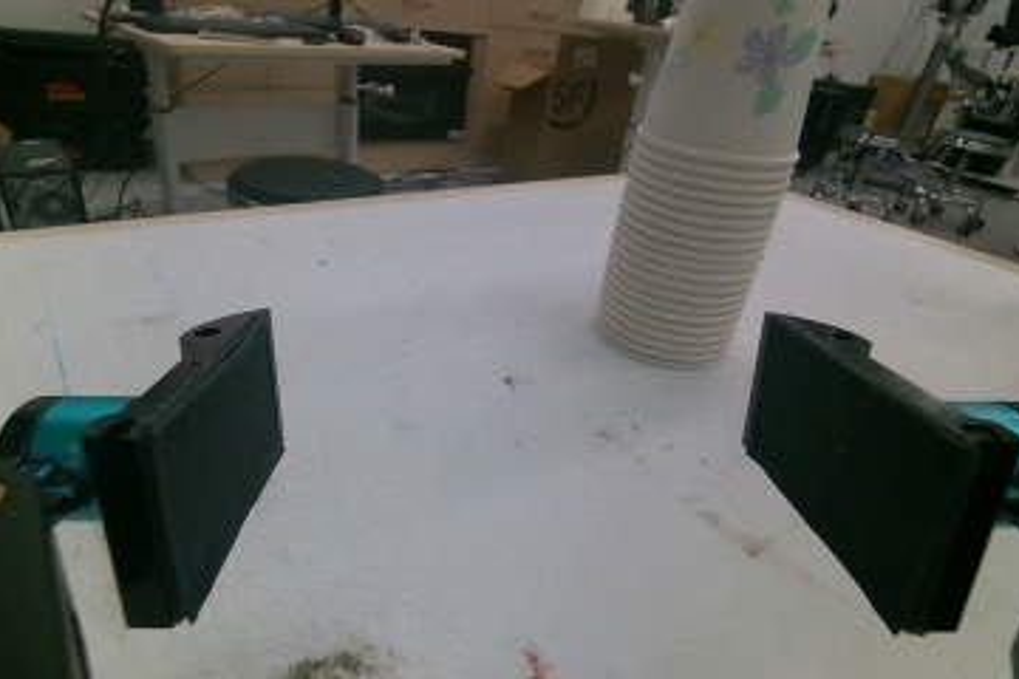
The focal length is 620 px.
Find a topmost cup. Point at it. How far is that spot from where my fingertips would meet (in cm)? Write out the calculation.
Where the fingertips would meet: pixel (511, 379), depth ≈ 11.4 cm
Topmost cup: pixel (726, 106), depth ≈ 25.1 cm
Ahead = object depth - fingertip depth = 25.1 - 11.4 = 13.7 cm
Right of the fingertips ≈ 10.0 cm
Down from the fingertips ≈ -10.3 cm
Distance = √(ahead² + right² + down²) = √(13.7² + 10.0² + (-10.3)²) = 19.8 cm
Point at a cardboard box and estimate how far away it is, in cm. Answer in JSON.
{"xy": [573, 97], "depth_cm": 257.8}
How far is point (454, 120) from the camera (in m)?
2.890
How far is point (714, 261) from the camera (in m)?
0.281
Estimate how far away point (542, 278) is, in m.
0.389
